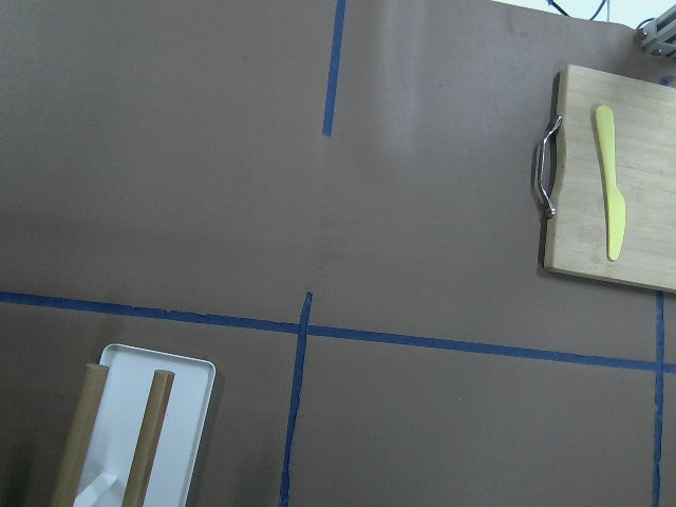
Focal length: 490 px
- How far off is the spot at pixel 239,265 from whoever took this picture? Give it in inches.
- Approx. 19.5 in
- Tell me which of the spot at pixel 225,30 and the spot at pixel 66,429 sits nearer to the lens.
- The spot at pixel 66,429
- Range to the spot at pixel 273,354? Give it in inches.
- Approx. 19.3 in
